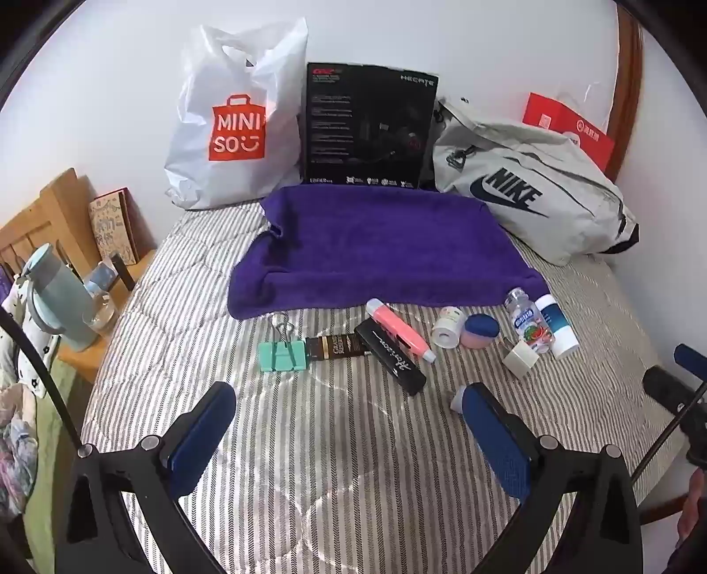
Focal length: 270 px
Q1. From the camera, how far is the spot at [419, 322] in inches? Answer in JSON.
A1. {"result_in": 10.9}

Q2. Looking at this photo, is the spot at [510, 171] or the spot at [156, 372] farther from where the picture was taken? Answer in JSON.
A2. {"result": "spot at [510, 171]"}

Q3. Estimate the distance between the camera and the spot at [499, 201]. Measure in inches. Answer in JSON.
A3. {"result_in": 14.8}

